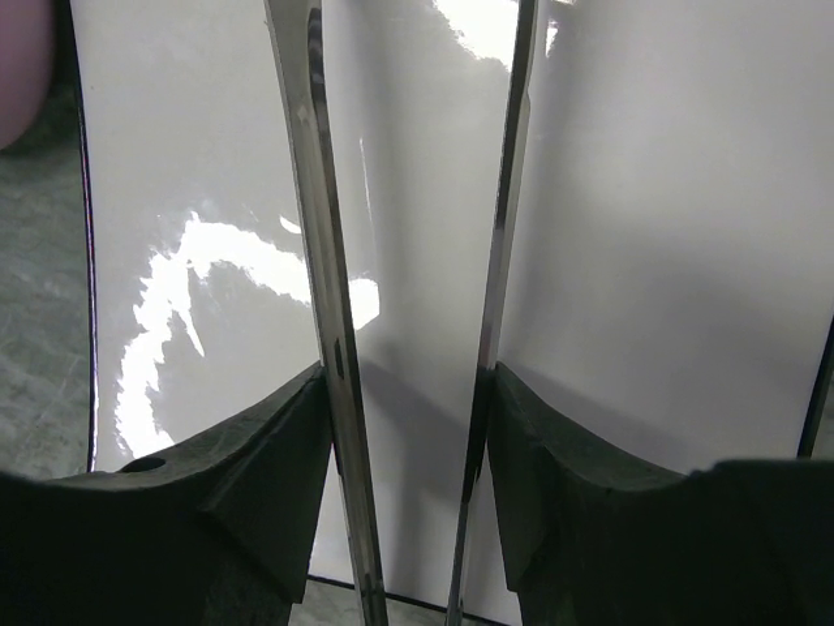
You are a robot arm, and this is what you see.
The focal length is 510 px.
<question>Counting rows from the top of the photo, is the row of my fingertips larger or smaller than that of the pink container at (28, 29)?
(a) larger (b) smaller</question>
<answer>a</answer>
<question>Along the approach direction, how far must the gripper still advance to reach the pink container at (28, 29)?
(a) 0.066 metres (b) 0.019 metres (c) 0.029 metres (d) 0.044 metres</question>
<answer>a</answer>
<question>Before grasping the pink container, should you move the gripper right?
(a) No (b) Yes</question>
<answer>a</answer>
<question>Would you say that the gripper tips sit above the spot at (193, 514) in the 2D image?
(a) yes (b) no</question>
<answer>a</answer>
